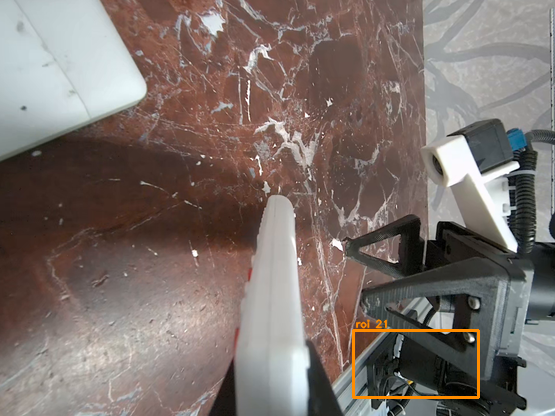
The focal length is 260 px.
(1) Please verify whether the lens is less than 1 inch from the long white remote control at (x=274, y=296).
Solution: no
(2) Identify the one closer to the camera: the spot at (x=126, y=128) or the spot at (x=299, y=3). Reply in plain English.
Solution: The spot at (x=126, y=128) is in front.
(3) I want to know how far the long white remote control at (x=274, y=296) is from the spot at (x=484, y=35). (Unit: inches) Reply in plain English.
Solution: Close to 30.5 inches.
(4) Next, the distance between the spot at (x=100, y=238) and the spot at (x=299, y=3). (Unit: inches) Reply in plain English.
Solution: About 10.8 inches.
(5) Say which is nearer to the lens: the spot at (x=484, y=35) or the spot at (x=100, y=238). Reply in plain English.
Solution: It's the spot at (x=100, y=238).
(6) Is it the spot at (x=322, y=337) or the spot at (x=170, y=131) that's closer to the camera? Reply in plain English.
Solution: The spot at (x=170, y=131) is closer.
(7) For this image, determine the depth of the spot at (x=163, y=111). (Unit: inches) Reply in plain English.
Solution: About 6.6 inches.
